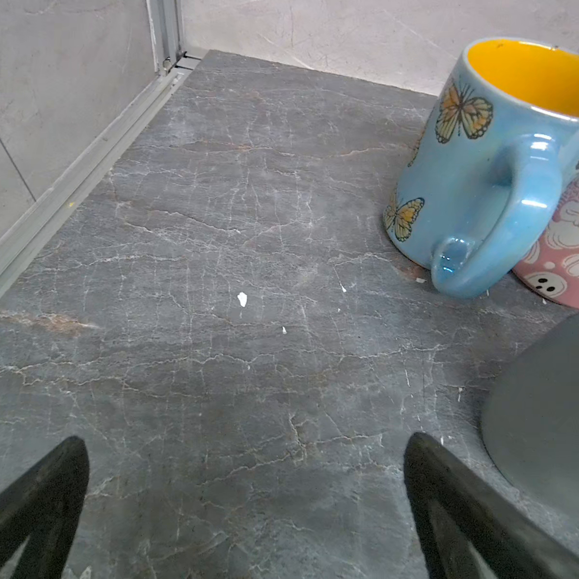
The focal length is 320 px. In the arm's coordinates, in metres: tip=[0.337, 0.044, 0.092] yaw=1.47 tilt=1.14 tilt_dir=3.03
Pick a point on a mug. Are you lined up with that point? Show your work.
Mug: at (531, 109)
Spot straight below the gripper: (238, 498)
Error right in the picture ≈ 0.128 m
Error up in the picture ≈ 0.126 m
Picture right, in the arm's axes = (cos(yaw), sin(yaw)) = (cos(1.47), sin(1.47)) = (0.101, 0.995)
Picture up, in the arm's axes = (-sin(yaw), cos(yaw)) = (-0.995, 0.101)
Move = error right · picture right + error up · picture up = 0.128 · (0.101, 0.995) + 0.126 · (-0.995, 0.101) = (-0.112, 0.140) m
Goal = tip + move = (0.337, 0.044) + (-0.112, 0.140) = (0.225, 0.184) m
Distance to move = √((-0.112)² + 0.140²) = 0.179 m
Lined up (within 0.02 m)? 0.179 ≥ 0.02, so no
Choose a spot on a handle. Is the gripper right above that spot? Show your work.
Handle: at (467, 272)
Spot straight below the gripper: (238, 498)
Error right in the picture ≈ 0.116 m
Error up in the picture ≈ 0.086 m
Picture right, in the arm's axes = (cos(yaw), sin(yaw)) = (cos(1.47), sin(1.47)) = (0.101, 0.995)
Picture up, in the arm's axes = (-sin(yaw), cos(yaw)) = (-0.995, 0.101)
Move = error right · picture right + error up · picture up = 0.116 · (0.101, 0.995) + 0.086 · (-0.995, 0.101) = (-0.074, 0.124) m
Goal = tip + move = (0.337, 0.044) + (-0.074, 0.124) = (0.263, 0.168) m
Distance to move = √((-0.074)² + 0.124²) = 0.144 m
Lined up (within 0.02 m)? 0.144 ≥ 0.02, so no
